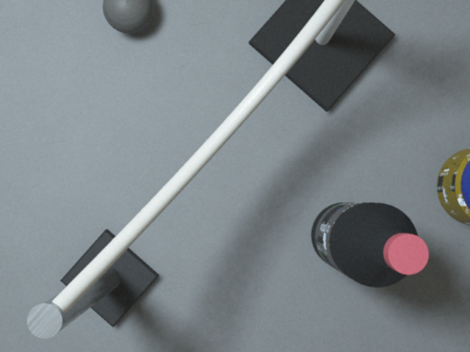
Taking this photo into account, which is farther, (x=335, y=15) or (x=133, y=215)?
(x=133, y=215)

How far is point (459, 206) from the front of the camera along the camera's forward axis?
779 millimetres

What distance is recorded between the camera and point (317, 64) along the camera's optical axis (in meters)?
0.84

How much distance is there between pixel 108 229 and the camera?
84.0 centimetres

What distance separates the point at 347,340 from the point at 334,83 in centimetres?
29.3

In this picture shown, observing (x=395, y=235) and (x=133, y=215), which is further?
(x=133, y=215)

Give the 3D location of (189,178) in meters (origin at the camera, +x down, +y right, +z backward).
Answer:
(0.002, -0.039, -0.629)

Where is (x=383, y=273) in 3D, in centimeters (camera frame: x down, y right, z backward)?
(8.3, 12.6, -62.3)

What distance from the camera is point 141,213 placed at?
60.7cm

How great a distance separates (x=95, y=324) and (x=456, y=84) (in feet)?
1.63

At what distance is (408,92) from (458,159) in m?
0.11

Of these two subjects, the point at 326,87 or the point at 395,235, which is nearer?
the point at 395,235

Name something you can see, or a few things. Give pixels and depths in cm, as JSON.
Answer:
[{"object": "bottle", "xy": [369, 243], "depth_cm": 61.1}]

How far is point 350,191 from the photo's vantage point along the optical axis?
847 millimetres

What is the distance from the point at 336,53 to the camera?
83.8cm

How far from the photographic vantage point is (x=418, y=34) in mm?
854

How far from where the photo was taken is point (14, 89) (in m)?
0.85

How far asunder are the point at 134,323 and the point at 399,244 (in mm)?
396
